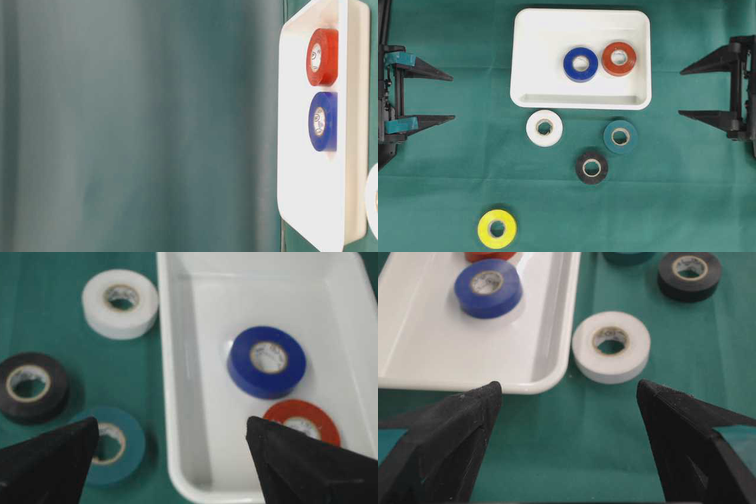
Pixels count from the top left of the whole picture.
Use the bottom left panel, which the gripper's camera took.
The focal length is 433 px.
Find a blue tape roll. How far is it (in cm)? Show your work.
Pixel: (267, 360)
Opposite edges: (233, 346), (300, 380)
Span in pixels = sqrt((300 - 233)^2 + (380 - 346)^2) = 75 px
Physical span: about 7.1 cm
Depth = focal length * physical span / span in pixels = 433 * 7.1 / 75 = 41.0 cm
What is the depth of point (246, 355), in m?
0.416
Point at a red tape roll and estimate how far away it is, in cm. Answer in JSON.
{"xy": [301, 422], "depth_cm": 39.1}
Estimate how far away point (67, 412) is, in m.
0.389
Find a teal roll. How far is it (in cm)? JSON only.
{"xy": [109, 446], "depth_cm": 37.9}
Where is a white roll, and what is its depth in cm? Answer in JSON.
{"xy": [120, 302], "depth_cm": 45.3}
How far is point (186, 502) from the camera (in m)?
0.365
